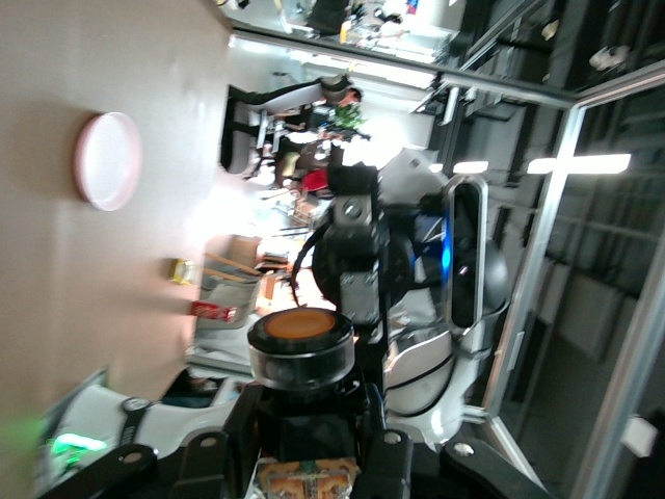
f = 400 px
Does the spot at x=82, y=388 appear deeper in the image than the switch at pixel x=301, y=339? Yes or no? yes
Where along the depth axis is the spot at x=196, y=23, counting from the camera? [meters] approx. 1.040 m
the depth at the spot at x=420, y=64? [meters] approx. 1.259 m
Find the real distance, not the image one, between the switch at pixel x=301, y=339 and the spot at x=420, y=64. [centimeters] approx. 131.6 cm
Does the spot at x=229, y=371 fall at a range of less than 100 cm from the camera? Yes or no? no
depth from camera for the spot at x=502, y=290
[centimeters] approx. 37.9 cm
